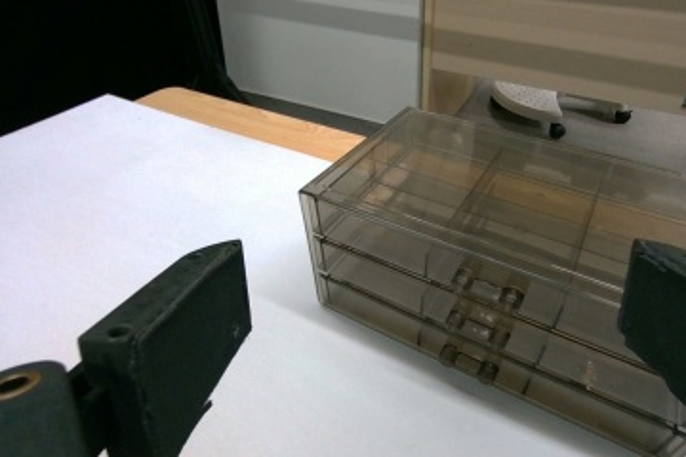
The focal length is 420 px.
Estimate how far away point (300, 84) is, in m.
1.654
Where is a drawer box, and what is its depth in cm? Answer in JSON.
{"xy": [526, 286], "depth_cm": 19.7}
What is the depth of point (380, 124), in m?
1.602
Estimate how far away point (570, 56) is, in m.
1.208
